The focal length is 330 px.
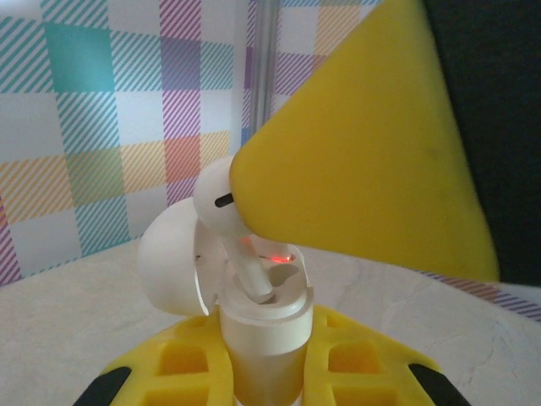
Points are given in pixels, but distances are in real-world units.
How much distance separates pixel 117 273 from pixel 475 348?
0.510 metres

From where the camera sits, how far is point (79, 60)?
1.544ft

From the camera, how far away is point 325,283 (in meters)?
0.526

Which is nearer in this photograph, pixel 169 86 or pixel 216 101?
pixel 169 86

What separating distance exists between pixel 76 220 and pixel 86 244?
4.8cm

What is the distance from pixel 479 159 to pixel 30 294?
551mm

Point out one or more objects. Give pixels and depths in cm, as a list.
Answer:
- red light (281,260): 8.2 cm
- lid (169,258): 6.0 cm
- white earbud (215,199): 5.9 cm
- white charging case (262,326): 6.3 cm

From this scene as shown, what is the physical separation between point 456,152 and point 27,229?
1.905 feet

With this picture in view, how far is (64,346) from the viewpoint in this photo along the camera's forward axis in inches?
14.77

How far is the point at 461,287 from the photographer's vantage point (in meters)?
0.595

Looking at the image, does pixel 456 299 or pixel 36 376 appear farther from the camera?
pixel 456 299

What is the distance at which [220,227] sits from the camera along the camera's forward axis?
2.39 inches

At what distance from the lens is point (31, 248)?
1.615ft

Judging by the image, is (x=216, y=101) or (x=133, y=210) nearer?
(x=133, y=210)

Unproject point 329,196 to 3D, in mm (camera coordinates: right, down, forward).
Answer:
(9, -1, 45)

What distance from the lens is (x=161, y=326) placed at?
41.4cm

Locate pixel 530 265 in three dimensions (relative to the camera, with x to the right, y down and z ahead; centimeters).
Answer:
(2.7, 0.6, 3.4)

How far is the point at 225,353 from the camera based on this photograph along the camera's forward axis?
6.5 cm
